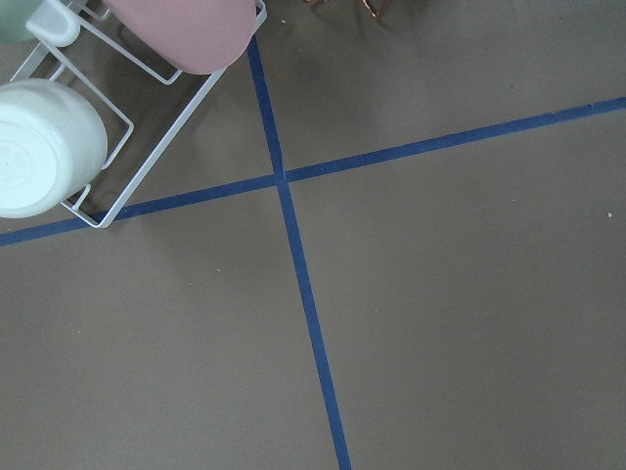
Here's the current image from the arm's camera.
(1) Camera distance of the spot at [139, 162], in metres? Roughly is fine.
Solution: I'd estimate 0.38 m.
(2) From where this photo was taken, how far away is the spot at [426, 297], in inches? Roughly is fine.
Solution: Somewhere near 15 in.
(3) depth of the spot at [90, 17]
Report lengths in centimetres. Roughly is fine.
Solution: 37 cm.
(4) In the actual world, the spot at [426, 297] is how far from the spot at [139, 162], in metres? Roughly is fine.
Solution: They're about 0.27 m apart.
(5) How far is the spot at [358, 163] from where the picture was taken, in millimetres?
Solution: About 381 mm from the camera.
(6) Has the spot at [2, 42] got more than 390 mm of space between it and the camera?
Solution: nope
